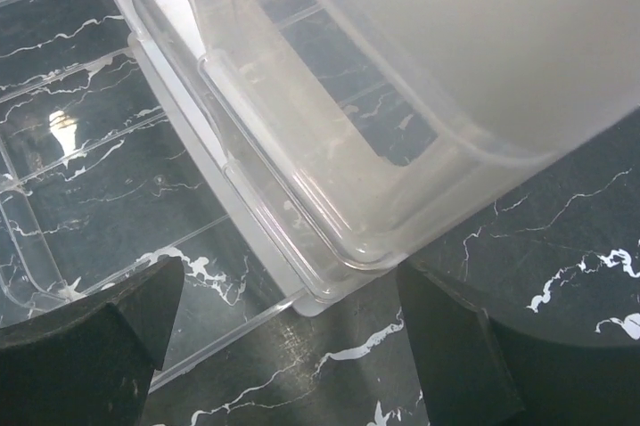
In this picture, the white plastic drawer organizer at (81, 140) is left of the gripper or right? Left.
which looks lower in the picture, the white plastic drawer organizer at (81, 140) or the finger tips The finger tips.
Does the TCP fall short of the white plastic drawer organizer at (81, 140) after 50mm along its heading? Yes.
